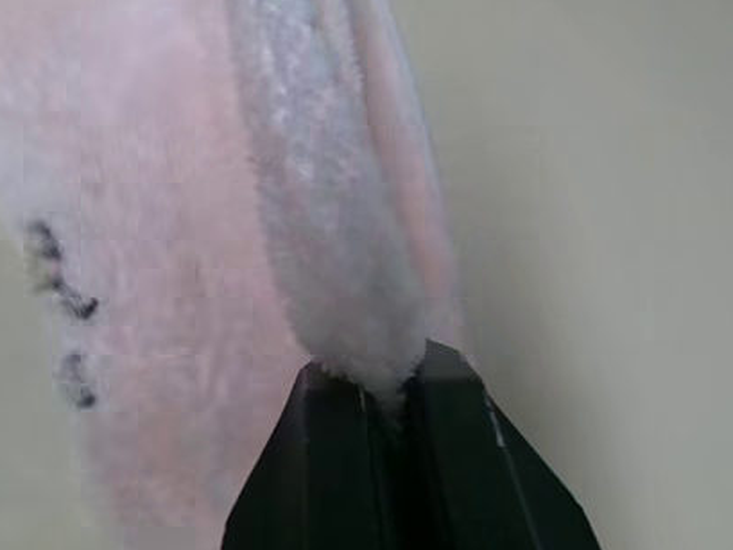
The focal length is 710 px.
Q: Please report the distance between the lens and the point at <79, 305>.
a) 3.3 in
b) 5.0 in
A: b)
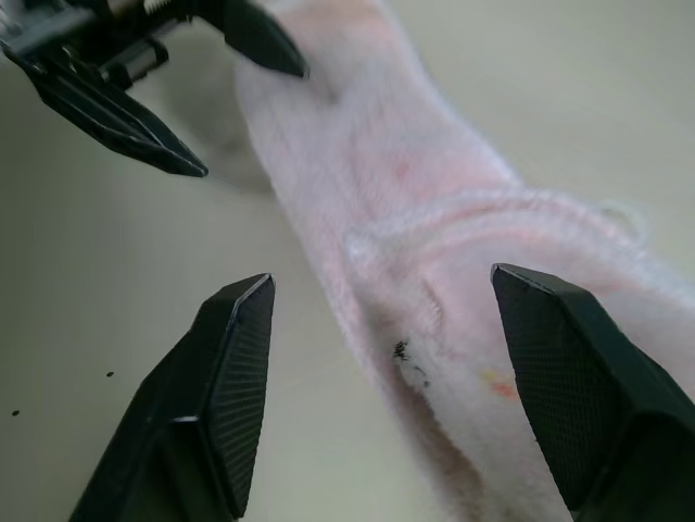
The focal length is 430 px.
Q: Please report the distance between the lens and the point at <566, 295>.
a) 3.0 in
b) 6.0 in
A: a)
